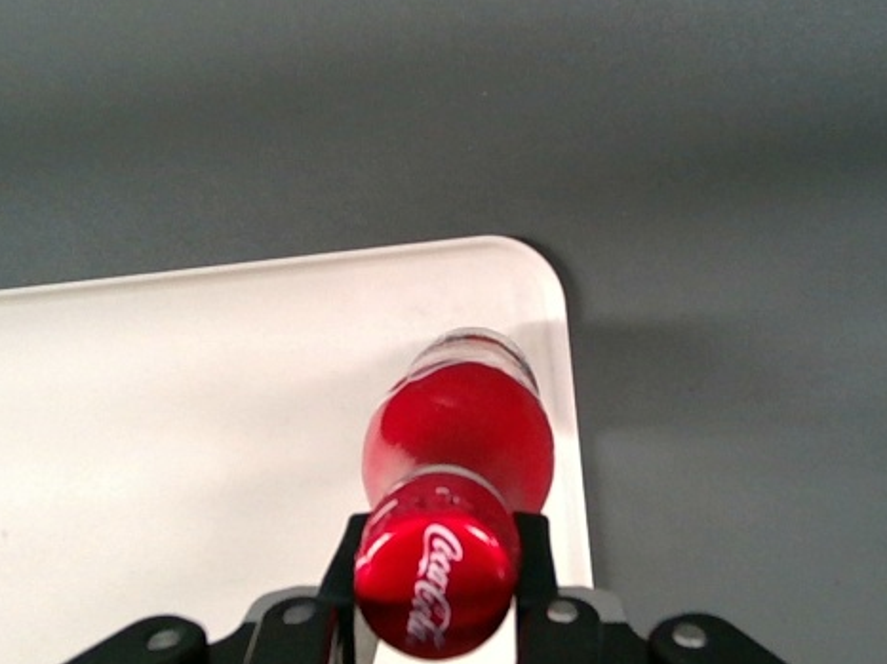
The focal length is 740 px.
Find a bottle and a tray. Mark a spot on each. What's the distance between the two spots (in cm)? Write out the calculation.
Bottle: at (427, 531), depth ≈ 12.2 cm
Tray: at (101, 455), depth ≈ 37.0 cm
Offset in the image plane ≈ 18.9 cm
Depth offset = 37.0 - 12.2 = 24.8 cm
Distance = √(offset in the image plane² + depth offset²) = √(18.9² + 24.8²) = 31.2 cm
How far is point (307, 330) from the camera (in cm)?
35.5
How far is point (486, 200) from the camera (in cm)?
34.3
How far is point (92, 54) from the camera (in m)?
0.349
